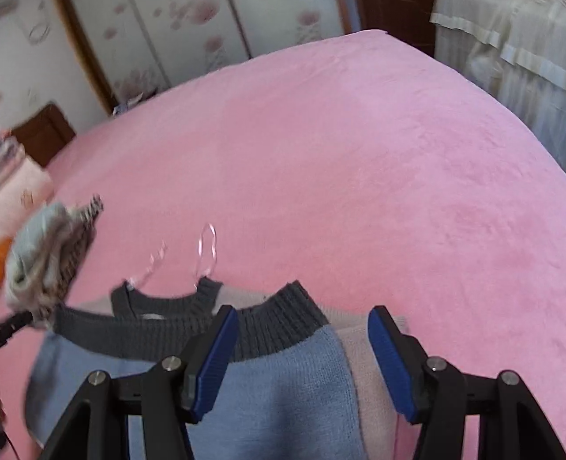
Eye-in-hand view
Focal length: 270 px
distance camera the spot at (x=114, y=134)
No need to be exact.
1.07 m
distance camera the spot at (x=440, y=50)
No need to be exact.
1.19 m
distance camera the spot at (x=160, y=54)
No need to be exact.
1.66 m
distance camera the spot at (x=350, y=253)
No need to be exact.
0.25 m
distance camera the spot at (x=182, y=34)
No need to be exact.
1.55 m
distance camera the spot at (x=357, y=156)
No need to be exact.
0.35 m
